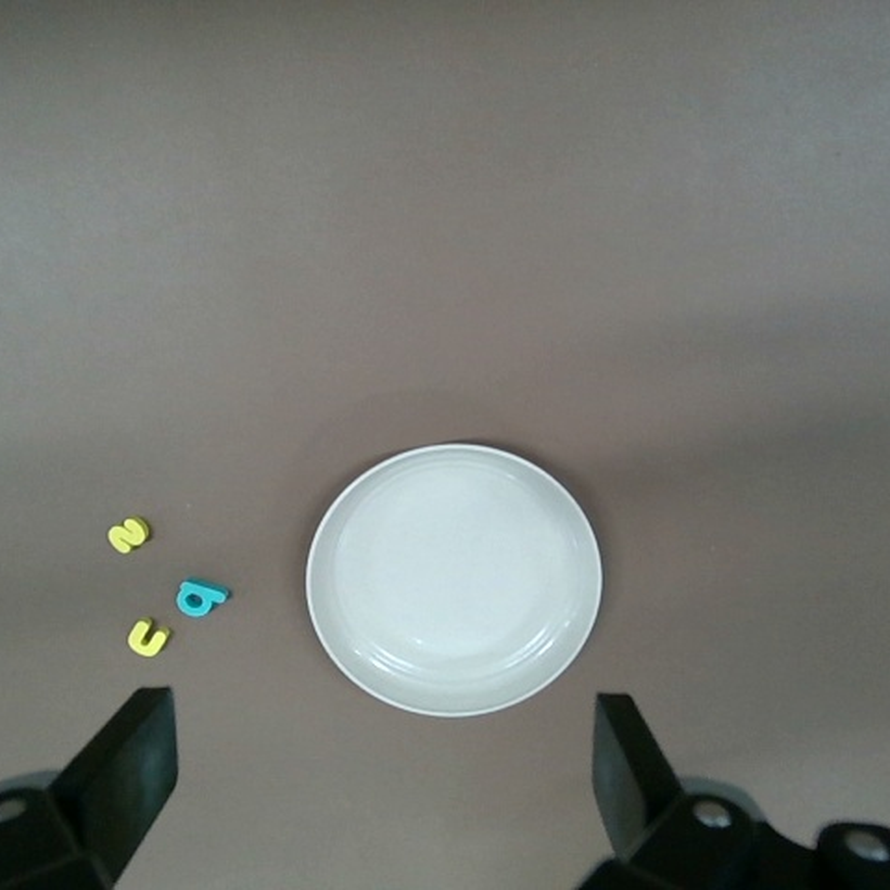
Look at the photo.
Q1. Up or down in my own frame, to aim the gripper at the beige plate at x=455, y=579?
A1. down

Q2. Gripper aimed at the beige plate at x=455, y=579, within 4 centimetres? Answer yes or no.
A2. no

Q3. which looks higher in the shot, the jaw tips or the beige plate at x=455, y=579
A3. the beige plate at x=455, y=579

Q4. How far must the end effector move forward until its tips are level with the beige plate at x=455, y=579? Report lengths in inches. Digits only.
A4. 13.1

